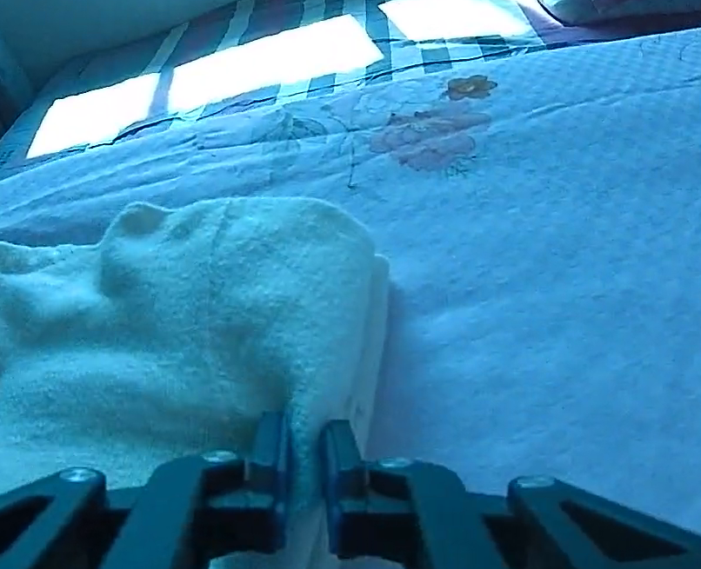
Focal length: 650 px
Quick one: how much further out is the surface at (313, 36) than the surface at (274, 281)? [centimetres] 112.4 cm
is the surface at (537, 172) behind the surface at (605, 289) depth-wise
(yes/no) yes
i need the depth for the surface at (173, 389)
[centimetres] 16.0 cm
